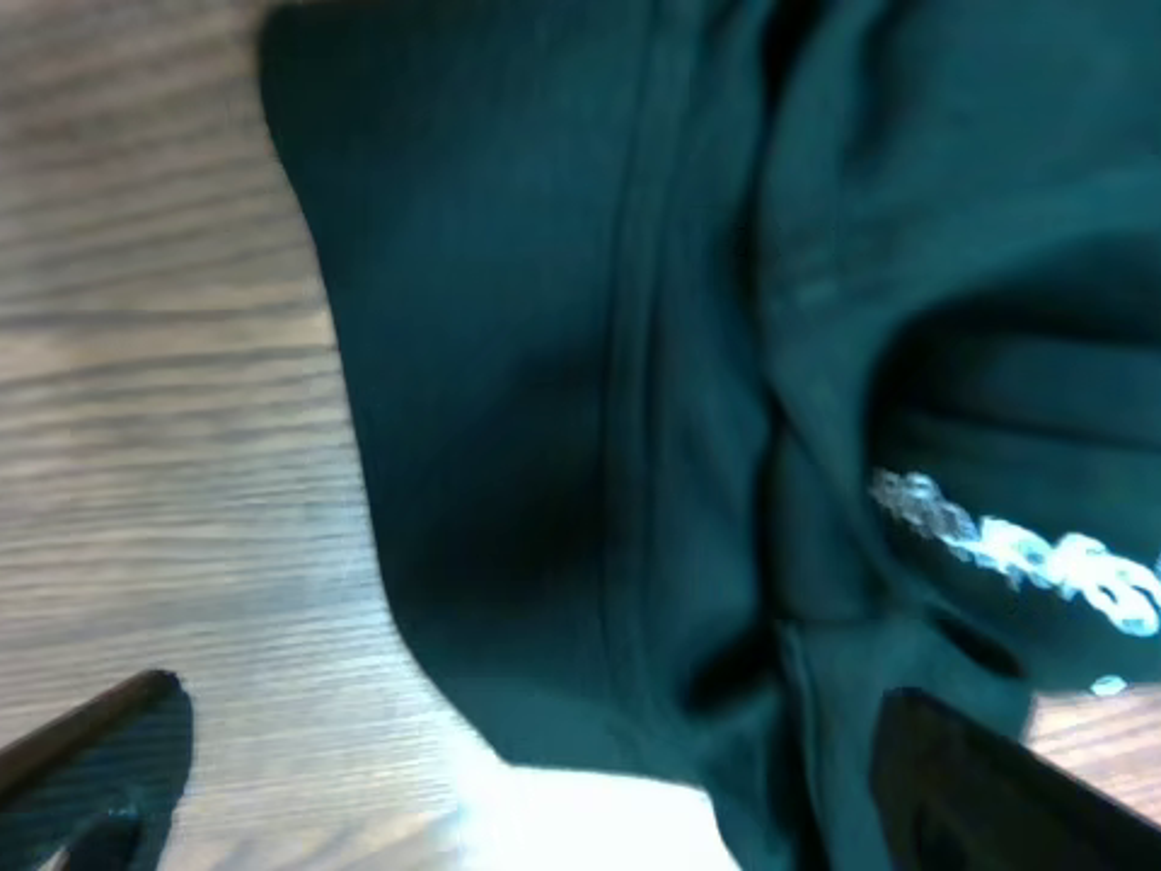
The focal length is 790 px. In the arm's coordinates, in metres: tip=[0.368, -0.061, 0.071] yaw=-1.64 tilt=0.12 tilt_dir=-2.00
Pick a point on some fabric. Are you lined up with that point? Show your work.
Fabric: at (816, 277)
Spot straight below the gripper: (493, 430)
Offset right in the image ~ 0.053 m
Offset up in the image ~ 0.038 m
Image right, in the arm's axes = (cos(yaw), sin(yaw)) = (cos(-1.64), sin(-1.64)) = (-0.069, -0.998)
Image up, in the arm's axes = (-sin(yaw), cos(yaw)) = (0.998, -0.069)
Move = offset right * image right + offset up * image up = 0.053 * (-0.069, -0.998) + 0.038 * (0.998, -0.069) = (0.034, -0.056) m
Goal = tip + move = (0.368, -0.061) + (0.034, -0.056) = (0.402, -0.117) m
Length of the move = sqrt(0.034**2 + (-0.056)**2) = 0.066 m
Lined up (within 0.02 m)? 0.066 >= 0.02, so no
